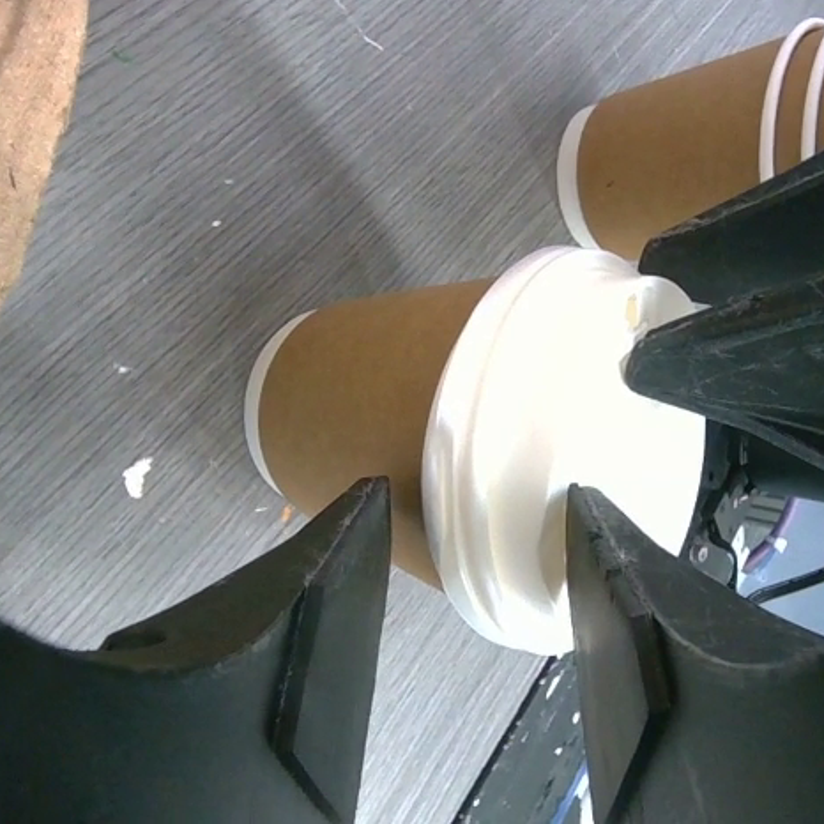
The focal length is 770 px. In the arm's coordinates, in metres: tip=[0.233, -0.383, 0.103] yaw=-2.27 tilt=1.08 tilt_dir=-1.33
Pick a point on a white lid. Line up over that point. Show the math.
White lid: pixel (540, 425)
Spot straight below the gripper: (473, 496)
Offset right in the picture ~ 0.003 m
Offset up in the picture ~ 0.015 m
Picture right, in the arm's axes = (cos(yaw), sin(yaw)) = (cos(-2.27), sin(-2.27)) = (-0.644, -0.765)
Picture up, in the arm's axes = (-sin(yaw), cos(yaw)) = (0.765, -0.644)
Move = offset right * picture right + offset up * picture up = 0.003 * (-0.644, -0.765) + 0.015 * (0.765, -0.644) = (0.010, -0.012) m
Target = tip + move = (0.233, -0.383) + (0.010, -0.012) = (0.243, -0.395) m
Distance to move = sqrt(0.010**2 + (-0.012)**2) = 0.016 m
Lined up already (within 0.02 m)? 0.016 < 0.02, so yes
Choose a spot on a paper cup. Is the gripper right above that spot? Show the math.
Paper cup: pixel (343, 382)
Spot straight below the gripper: (473, 496)
Offset right in the picture ~ -0.003 m
Offset up in the picture ~ 0.021 m
Picture right, in the arm's axes = (cos(yaw), sin(yaw)) = (cos(-2.27), sin(-2.27)) = (-0.644, -0.765)
Picture up, in the arm's axes = (-sin(yaw), cos(yaw)) = (0.765, -0.644)
Move = offset right * picture right + offset up * picture up = -0.003 * (-0.644, -0.765) + 0.021 * (0.765, -0.644) = (0.018, -0.011) m
Target = tip + move = (0.233, -0.383) + (0.018, -0.011) = (0.251, -0.394) m
Distance to move = sqrt(0.018**2 + (-0.011)**2) = 0.021 m
Lined up (within 0.02 m)? 0.021 >= 0.02, so no
